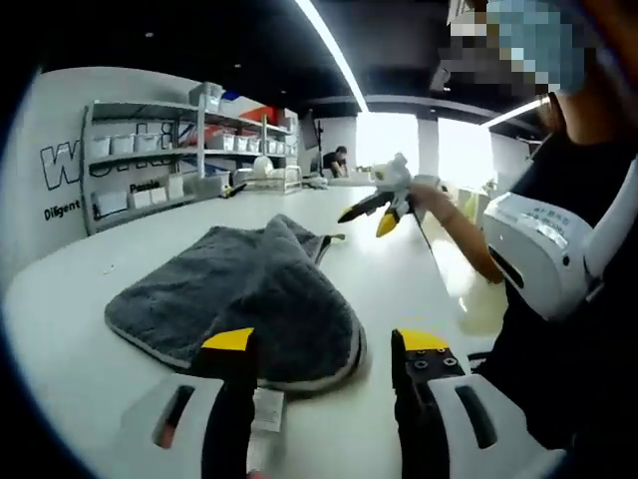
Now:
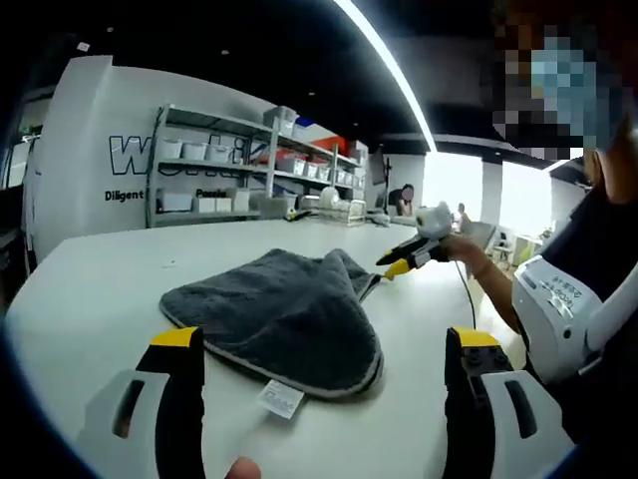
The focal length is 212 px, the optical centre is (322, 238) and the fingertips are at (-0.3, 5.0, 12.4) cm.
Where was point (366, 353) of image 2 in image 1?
[342, 326]
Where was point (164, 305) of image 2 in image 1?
[109, 317]
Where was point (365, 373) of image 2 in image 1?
[348, 351]
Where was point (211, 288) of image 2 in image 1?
[153, 285]
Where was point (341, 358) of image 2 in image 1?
[314, 339]
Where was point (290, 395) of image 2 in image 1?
[271, 400]
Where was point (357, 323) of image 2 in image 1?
[320, 291]
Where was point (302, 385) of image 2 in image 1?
[278, 383]
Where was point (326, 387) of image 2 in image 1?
[306, 379]
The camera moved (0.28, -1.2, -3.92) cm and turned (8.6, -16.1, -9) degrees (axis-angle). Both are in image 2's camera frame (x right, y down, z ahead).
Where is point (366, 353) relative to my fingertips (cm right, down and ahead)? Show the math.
Match in image 1: (342, 326)
Lens distortion: too large to triangulate
Depth ≈ 18.0 cm
Right of the camera ≈ 4.2 cm
Down from the camera ≈ 11.2 cm
From the fingertips = (right, down, depth) - fingertips = (4.2, 11.2, 18.0) - (-0.3, 5.0, 12.4) = (4.5, 6.2, 5.6) cm
Between the fingers? no
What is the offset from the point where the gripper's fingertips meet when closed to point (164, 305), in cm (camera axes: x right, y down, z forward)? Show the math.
Match in image 1: (109, 317)
Lens distortion: too large to triangulate
Depth ≈ 23.4 cm
Right of the camera ≈ -23.2 cm
Down from the camera ≈ 9.9 cm
From the fingertips = (right, down, depth) - fingertips = (-23.2, 9.9, 23.4) - (-0.3, 5.0, 12.4) = (-22.9, 4.9, 11.0) cm
Between the fingers? no
